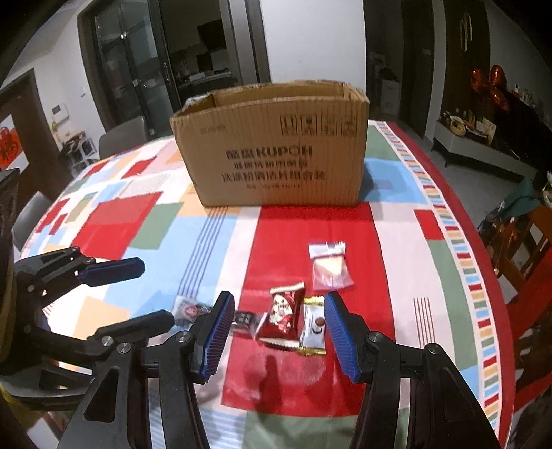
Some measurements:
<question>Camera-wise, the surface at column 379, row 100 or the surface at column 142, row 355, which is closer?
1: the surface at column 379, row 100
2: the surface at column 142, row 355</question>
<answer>2</answer>
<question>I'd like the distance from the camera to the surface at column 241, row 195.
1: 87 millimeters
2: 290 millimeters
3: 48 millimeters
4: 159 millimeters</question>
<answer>2</answer>
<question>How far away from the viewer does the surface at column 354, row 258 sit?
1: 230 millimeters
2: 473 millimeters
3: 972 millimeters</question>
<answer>1</answer>
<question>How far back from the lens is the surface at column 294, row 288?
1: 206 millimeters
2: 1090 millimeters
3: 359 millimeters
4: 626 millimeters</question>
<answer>1</answer>
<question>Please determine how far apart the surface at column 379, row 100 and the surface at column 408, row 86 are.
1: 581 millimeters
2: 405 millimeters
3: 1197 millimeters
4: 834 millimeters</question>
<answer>1</answer>
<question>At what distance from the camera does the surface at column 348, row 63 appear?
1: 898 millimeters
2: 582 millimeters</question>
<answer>1</answer>
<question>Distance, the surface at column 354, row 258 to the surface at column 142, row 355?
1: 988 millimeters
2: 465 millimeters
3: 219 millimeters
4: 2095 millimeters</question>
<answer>3</answer>
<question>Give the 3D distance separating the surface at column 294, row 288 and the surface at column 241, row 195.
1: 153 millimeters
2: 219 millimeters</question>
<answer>1</answer>
